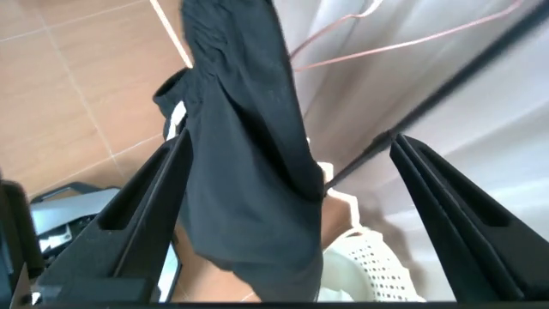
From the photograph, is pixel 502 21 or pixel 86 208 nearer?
pixel 502 21

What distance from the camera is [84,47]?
54.92 inches

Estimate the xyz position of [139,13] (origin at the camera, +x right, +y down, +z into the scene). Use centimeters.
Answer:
(-78.0, -83.8, 156.6)

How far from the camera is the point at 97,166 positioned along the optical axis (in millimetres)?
1200

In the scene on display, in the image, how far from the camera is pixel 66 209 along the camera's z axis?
2.923 feet

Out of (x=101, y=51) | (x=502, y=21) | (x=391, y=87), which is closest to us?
(x=502, y=21)

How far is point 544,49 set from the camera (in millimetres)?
469

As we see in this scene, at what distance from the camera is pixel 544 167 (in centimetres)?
57.1

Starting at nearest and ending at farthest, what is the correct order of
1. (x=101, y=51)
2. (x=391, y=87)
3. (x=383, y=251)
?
(x=391, y=87), (x=383, y=251), (x=101, y=51)

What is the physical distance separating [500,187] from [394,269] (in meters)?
0.547

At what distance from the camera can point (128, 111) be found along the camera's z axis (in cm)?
133.1

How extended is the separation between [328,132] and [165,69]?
0.944 m

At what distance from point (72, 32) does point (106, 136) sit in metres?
0.645

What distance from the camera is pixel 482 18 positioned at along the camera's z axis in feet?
1.802

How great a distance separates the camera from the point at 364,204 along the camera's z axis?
4.319 ft

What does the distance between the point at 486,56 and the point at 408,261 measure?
111.3 cm

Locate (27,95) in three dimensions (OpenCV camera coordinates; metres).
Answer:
(-1.138, -0.286, 1.237)

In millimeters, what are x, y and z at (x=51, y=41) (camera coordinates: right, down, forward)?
(-1132, -590, 1363)

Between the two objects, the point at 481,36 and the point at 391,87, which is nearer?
the point at 481,36

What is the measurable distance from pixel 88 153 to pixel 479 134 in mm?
1443

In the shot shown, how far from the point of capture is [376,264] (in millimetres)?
1156

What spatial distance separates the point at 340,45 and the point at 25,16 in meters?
1.609
